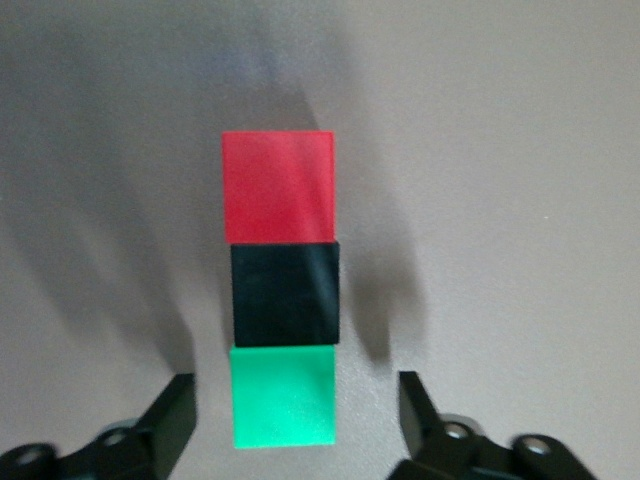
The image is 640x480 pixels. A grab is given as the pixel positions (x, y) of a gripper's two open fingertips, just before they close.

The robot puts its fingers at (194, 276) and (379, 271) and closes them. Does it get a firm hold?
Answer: Yes

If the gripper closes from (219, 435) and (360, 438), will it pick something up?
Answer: No

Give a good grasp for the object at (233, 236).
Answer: [[212, 286], [362, 283]]

